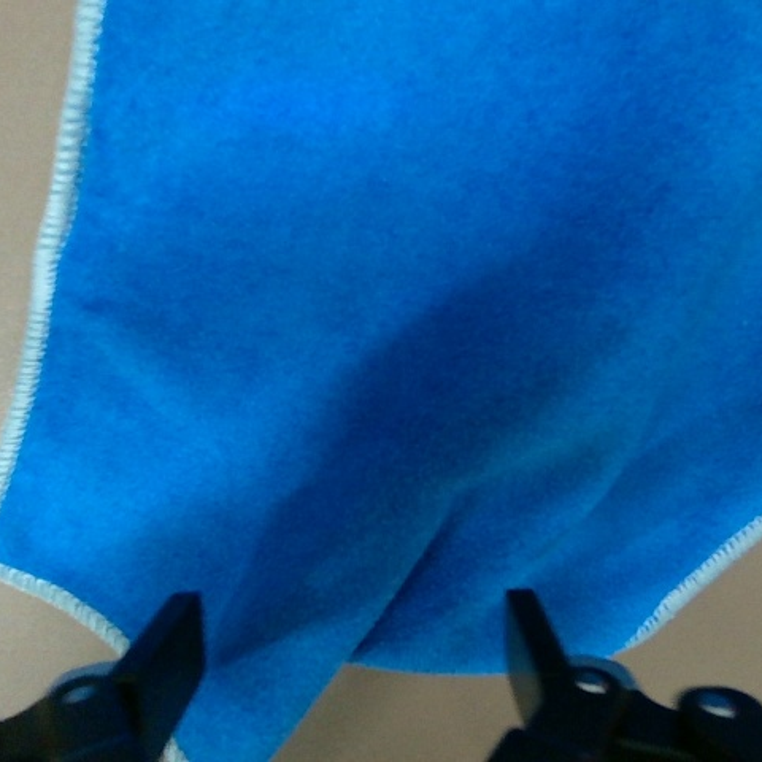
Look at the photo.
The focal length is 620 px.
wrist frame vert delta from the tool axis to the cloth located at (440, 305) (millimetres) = 80 up
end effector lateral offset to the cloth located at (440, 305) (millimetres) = 22 to the right
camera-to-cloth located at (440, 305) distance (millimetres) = 154
